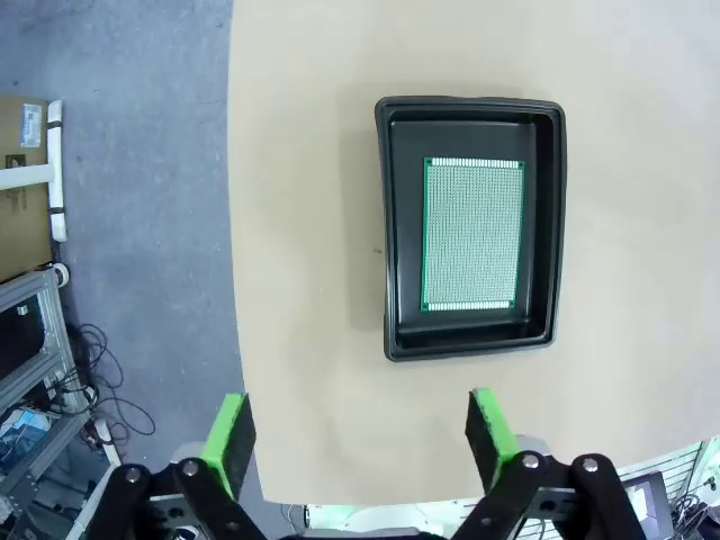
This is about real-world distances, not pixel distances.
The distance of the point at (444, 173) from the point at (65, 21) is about 152 centimeters.
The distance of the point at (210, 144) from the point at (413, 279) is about 101 centimeters.
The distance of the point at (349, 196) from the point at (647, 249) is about 28 centimeters.
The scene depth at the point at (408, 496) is 38 centimeters.
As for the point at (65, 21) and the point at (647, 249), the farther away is the point at (65, 21).
